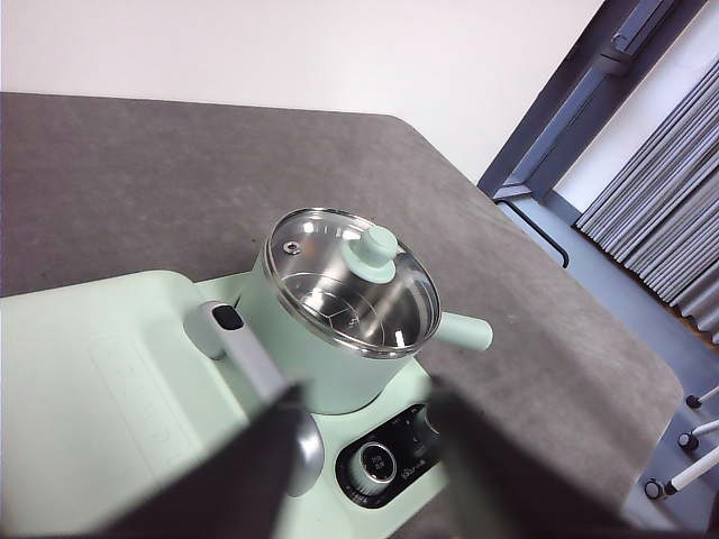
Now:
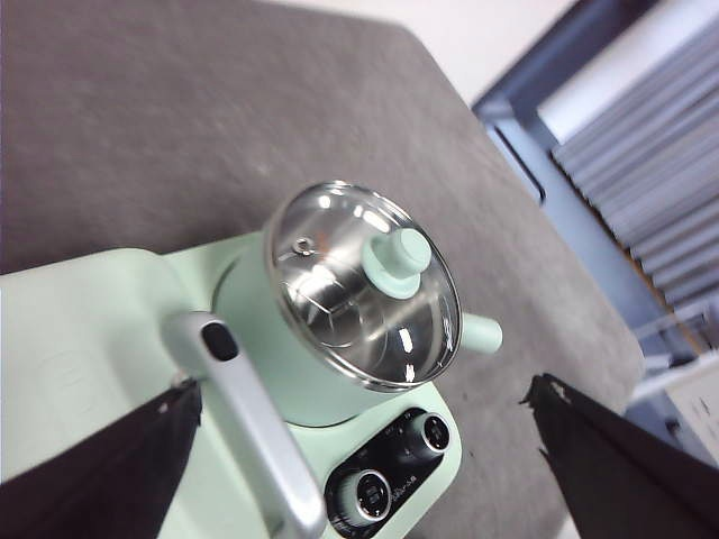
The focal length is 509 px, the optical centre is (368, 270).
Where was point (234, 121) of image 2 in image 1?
[249, 197]
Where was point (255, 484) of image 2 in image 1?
hidden
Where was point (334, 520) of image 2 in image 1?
[346, 491]
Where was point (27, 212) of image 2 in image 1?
[82, 268]
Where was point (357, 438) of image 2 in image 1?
[366, 425]
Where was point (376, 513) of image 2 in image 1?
[384, 478]
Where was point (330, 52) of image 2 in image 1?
[331, 142]
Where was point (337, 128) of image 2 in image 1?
[340, 197]
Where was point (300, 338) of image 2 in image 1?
[294, 316]
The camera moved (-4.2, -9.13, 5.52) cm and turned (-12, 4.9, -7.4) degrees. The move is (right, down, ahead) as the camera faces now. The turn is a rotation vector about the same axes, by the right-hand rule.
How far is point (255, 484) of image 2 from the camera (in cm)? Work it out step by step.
Same point in image 1: hidden, so can't triangulate
Depth ≈ 27.6 cm
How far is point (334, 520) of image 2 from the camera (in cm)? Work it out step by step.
Same point in image 1: (346, 491)
Lens distortion: small
Corrected for the turn = (346, 491) rotated by (12, -4.9, 7.4) degrees = (285, 368)
Shift in y = 368 − 520 = -152 px
Pixels from centre = 368 − 270 = 98 px
Depth = (focal length × move down − pixels from centre × move ahead) ÷ shift = (509 × (-9.13) − 98 × 5.52) ÷ (-152) = (-4647.17 − 540.96) ÷ (-152) = -5188.13 ÷ (-152) = 34.1 cm
